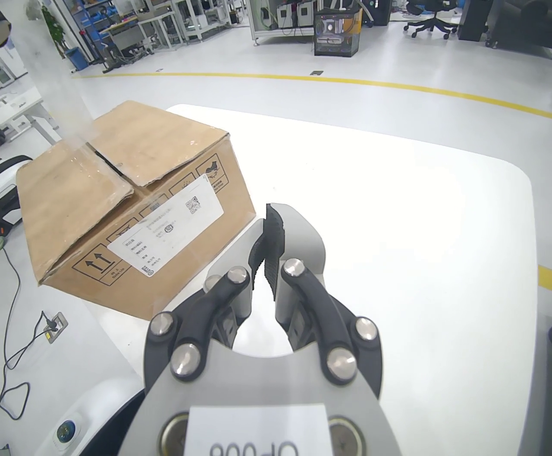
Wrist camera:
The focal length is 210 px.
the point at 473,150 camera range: 112 centimeters
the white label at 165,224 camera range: 24 centimeters
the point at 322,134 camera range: 47 centimeters
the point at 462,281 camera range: 25 centimeters
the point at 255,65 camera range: 250 centimeters
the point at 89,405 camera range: 49 centimeters
